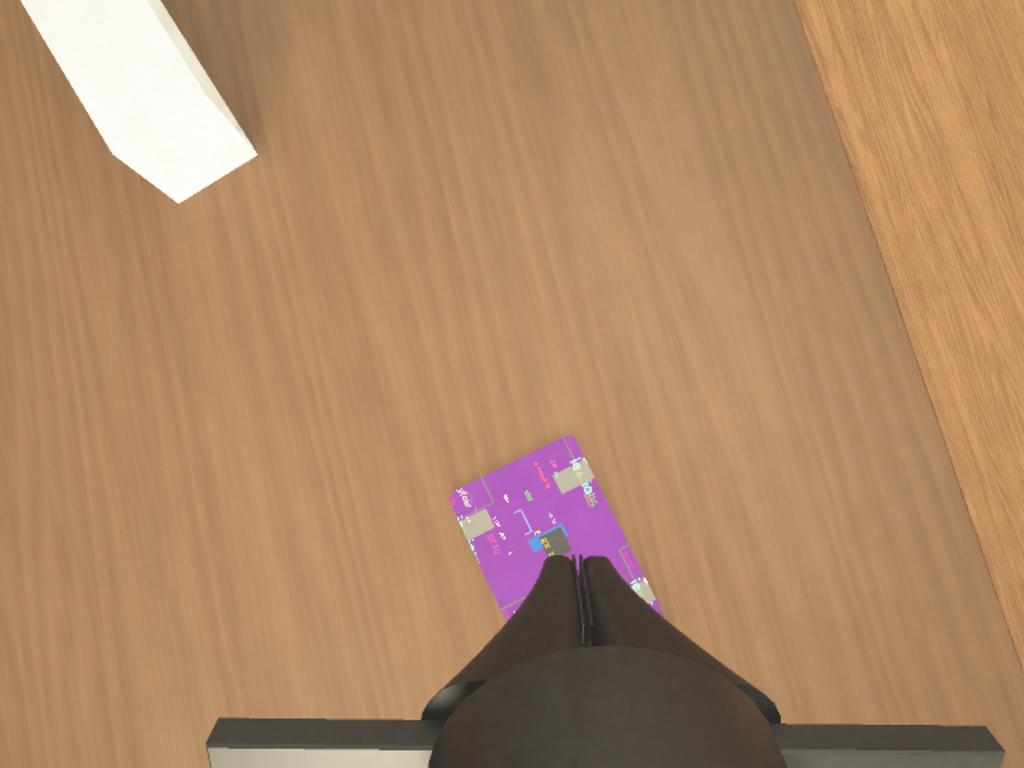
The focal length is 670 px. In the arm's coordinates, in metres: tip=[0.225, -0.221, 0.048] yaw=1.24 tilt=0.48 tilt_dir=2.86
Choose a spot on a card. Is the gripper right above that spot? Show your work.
Card: pixel (541, 522)
Where the gripper would land: (558, 540)
Gap right in the image ≈ -0.006 m
Gap up in the image ≈ 0.006 m
Image right, in the arm's axes = (cos(yaw), sin(yaw)) = (cos(1.24), sin(1.24)) = (0.325, 0.946)
Image up, in the arm's axes = (-sin(yaw), cos(yaw)) = (-0.946, 0.325)
Move = gap right * image right + gap up * image up = -0.006 * (0.325, 0.946) + 0.006 * (-0.946, 0.325) = (-0.008, -0.004) m
New position = tip + move = (0.225, -0.221) + (-0.008, -0.004) = (0.217, -0.225) m
Length of the move = sqrt((-0.008)^2 + (-0.004)^2) = 0.009 m
Lined up (within 0.02 m)? 0.009 < 0.02, so yes
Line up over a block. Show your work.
Block: pixel (144, 90)
Where the gripper would land: (558, 540)
Gap right in the image ≈ -0.147 m
Gap up in the image ≈ 0.157 m
Image right, in the arm's axes = (cos(yaw), sin(yaw)) = (cos(1.24), sin(1.24)) = (0.325, 0.946)
Image up, in the arm's axes = (-sin(yaw), cos(yaw)) = (-0.946, 0.325)
Move = gap right * image right + gap up * image up = -0.147 * (0.325, 0.946) + 0.157 * (-0.946, 0.325) = (-0.196, -0.088) m
New position = tip + move = (0.225, -0.221) + (-0.196, -0.088) = (0.029, -0.309) m
Length of the move = sqrt((-0.196)^2 + (-0.088)^2) = 0.215 m
Lined up before moving (within 0.02 m)? 0.215 >= 0.02, so no
